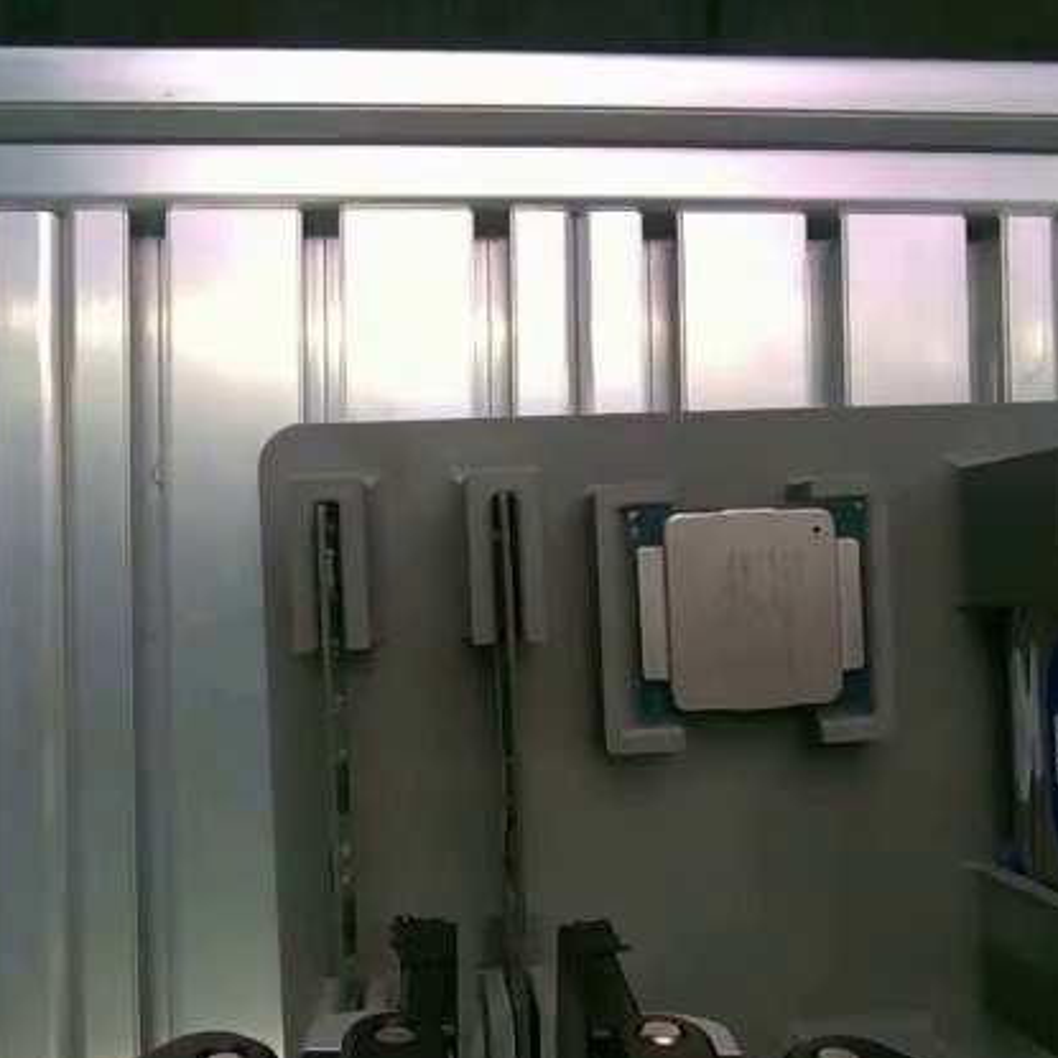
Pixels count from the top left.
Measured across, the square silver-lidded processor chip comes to 4 centimeters.
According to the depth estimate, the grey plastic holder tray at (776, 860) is 23 centimeters from the camera.
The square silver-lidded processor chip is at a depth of 21 centimeters.
